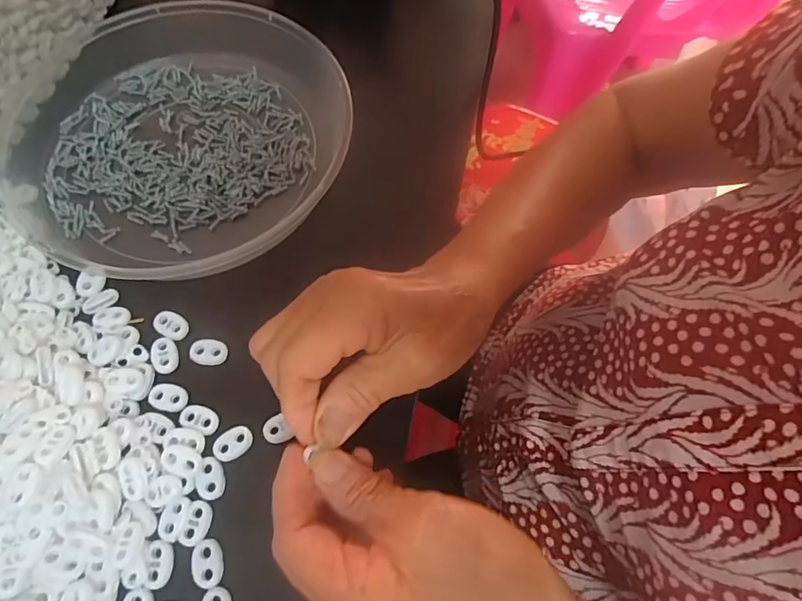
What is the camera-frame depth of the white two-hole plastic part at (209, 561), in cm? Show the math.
Edge pixels: (207, 538), (207, 589)
Actual span parallel to the image plane ≈ 2.6 cm
Span in the image = 589 - 538 = 51 px
Focal length ≈ 490 px
Distance = focal length · actual span / span in the image = 490 · 2.6 / 51 = 25.0 cm
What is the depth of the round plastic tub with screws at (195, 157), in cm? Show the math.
Edge pixels: (2, 141), (350, 139)
Actual span parallel to the image plane ≈ 24.7 cm
Span in the image = √((350 - 2)² + (141 - 139)²) = 348 px
Distance = focal length · actual span / span in the image = 490 · 24.7 / 348 = 34.8 cm
